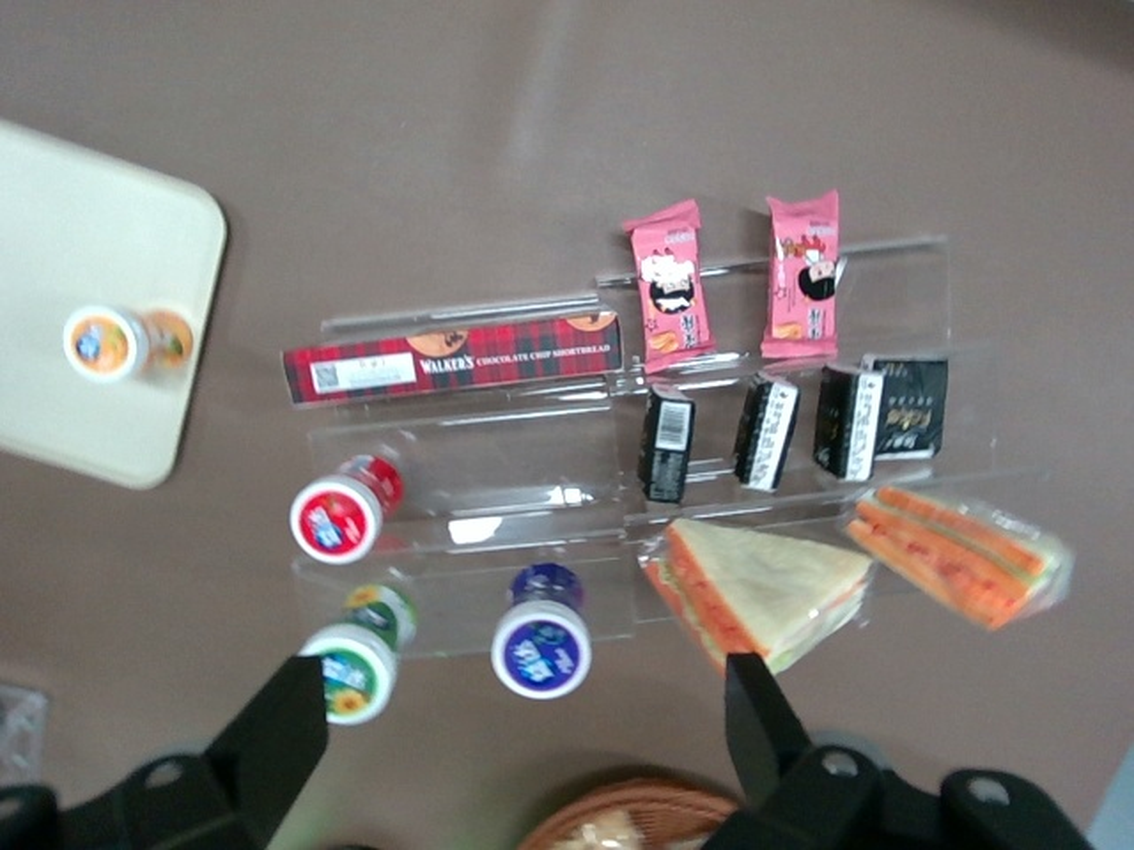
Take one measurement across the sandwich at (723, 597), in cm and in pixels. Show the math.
Physical span ≈ 12.8 cm
Edge pixels: (654, 585), (848, 619)
Apparent span = √((848 - 654)² + (619 - 585)²) = 197 px
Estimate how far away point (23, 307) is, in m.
0.581
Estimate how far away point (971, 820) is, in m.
0.084
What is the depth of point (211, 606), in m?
0.631
